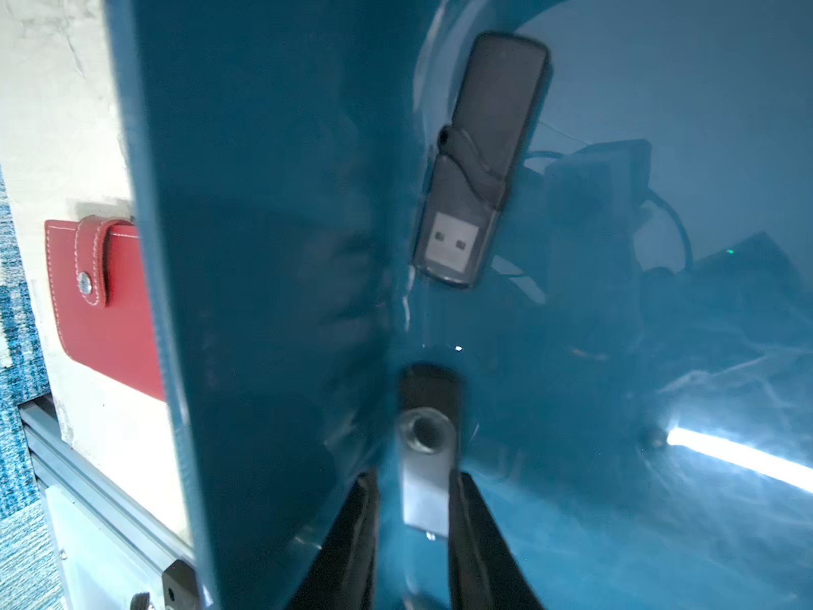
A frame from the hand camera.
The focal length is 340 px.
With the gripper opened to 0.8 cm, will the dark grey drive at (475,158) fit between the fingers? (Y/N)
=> N.
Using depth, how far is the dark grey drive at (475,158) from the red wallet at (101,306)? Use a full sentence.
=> The estimated distance from the red wallet to the dark grey drive at (475,158) is 17.2 cm.
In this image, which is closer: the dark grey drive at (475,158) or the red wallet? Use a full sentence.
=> In the depth comparison of the dark grey drive at (475,158) and the red wallet, the closer one is the dark grey drive.
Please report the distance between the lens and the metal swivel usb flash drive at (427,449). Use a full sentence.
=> From the lens, the metal swivel usb flash drive at (427,449) is about 9.6 cm away.
